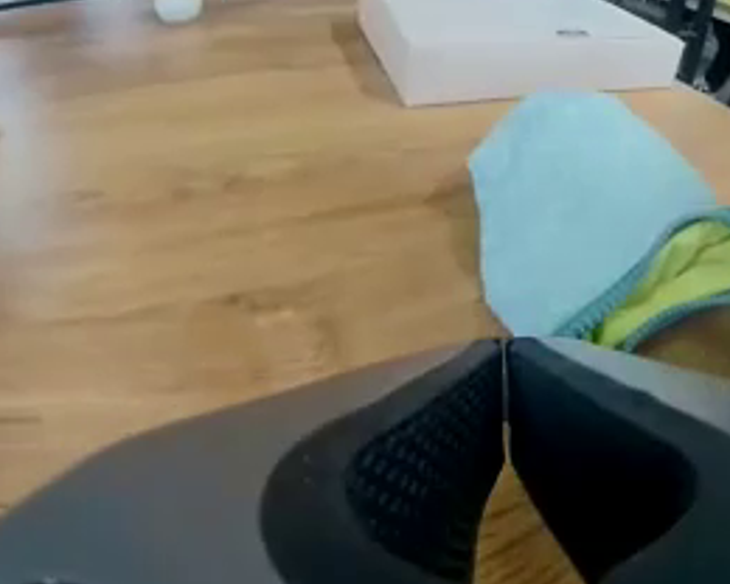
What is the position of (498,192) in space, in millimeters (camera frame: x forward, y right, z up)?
(206, 67, 49)

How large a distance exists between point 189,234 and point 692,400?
0.232m

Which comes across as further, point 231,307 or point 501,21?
point 501,21

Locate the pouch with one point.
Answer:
(571, 200)

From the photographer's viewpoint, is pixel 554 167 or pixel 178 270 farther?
pixel 178 270

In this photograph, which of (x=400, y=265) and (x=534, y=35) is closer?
(x=400, y=265)

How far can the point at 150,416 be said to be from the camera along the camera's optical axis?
0.171m

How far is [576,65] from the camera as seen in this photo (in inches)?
12.33

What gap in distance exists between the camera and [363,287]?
0.679 ft

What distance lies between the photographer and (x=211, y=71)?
381 mm

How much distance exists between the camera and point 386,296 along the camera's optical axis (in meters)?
0.203

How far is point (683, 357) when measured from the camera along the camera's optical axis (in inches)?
6.30

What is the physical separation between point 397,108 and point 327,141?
0.074 metres

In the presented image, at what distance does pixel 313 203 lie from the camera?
24.7 cm

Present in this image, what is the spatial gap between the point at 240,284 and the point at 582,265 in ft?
0.515

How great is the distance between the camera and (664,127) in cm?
29.5

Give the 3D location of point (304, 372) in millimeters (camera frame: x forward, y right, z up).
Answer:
(181, -24, -32)

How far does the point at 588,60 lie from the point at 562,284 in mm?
276
